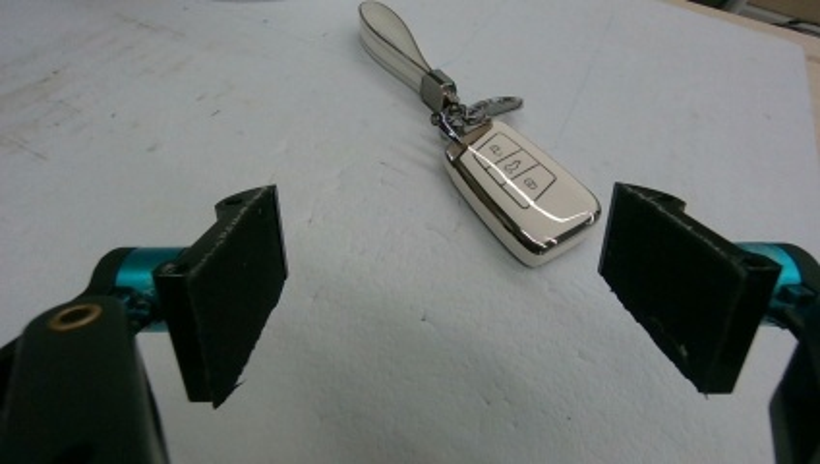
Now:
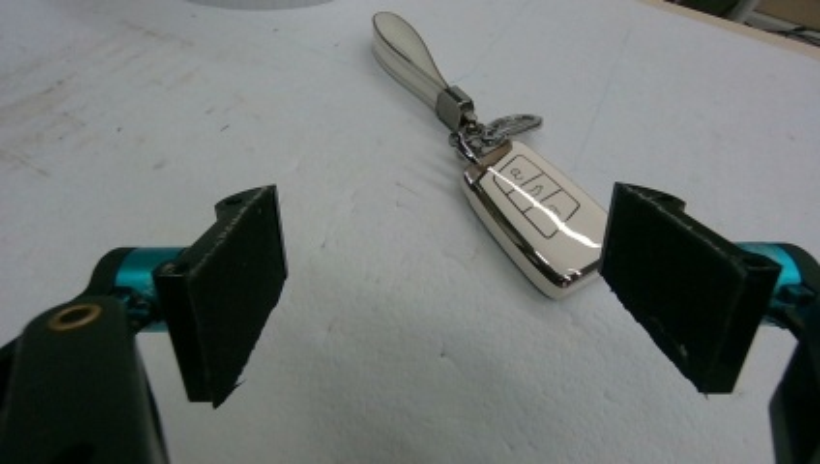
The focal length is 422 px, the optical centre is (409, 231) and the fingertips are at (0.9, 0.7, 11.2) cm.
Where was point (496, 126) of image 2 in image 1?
[478, 108]
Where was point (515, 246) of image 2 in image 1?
[495, 218]
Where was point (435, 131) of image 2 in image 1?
[419, 113]
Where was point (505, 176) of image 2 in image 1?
[483, 153]
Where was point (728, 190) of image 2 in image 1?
[704, 167]
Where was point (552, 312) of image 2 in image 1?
[530, 279]
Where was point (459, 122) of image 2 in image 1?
[442, 104]
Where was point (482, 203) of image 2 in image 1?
[463, 179]
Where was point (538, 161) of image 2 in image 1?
[517, 138]
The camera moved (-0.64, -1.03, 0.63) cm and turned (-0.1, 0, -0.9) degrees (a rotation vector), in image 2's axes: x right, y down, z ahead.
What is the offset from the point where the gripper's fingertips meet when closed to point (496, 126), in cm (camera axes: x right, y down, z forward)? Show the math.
Same point in image 1: (478, 108)
Lens distortion: small
Without the rotation = (478, 108) rotated by (0.1, 0, 0.9) degrees = (480, 108)
Shift in y = 108 - 126 = -18 px
Pixels from centre = 108 - 231 = -123 px
Depth = (focal length × move down - pixels from centre × move ahead) / shift = (422 × (-1.03) - (-123) × 0.63) / (-18) = (-434.66 - (-77.49)) / (-18) = -357.17 / (-18) = 19.8 cm
Right of the camera = (x - centre x) × depth / focal length = (496 - 409) × 19.8 / 422 = 4.1 cm
Down from the camera = (y - centre y) × depth / focal length = (126 - 231) × 19.8 / 422 = -4.9 cm
Offset = (right, down, depth) - fingertips = (4.1, -4.9, 19.8) - (0.9, 0.7, 11.2) = (3.2, -5.6, 8.6) cm
Between the fingers? no
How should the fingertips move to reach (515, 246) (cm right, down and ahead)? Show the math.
Same point in image 1: (495, 218)
Lens distortion: small
Without the rotation = (495, 218) rotated by (0.1, 0, 0.9) degrees = (495, 219)
Shift in y = 219 - 246 = -27 px
Pixels from centre = 219 - 231 = -12 px
Depth = (focal length × move down - pixels from centre × move ahead) / shift = (422 × (-1.03) - (-12) × 0.63) / (-27) = (-434.66 - (-7.56)) / (-27) = -427.1 / (-27) = 15.8 cm
Right of the camera = (x - centre x) × depth / focal length = (515 - 409) × 15.8 / 422 = 4.0 cm
Down from the camera = (y - centre y) × depth / focal length = (246 - 231) × 15.8 / 422 = 0.6 cm
Offset = (right, down, depth) - fingertips = (4.0, 0.6, 15.8) - (0.9, 0.7, 11.2) = (3.1, -0.1, 4.6) cm
Between the fingers? no
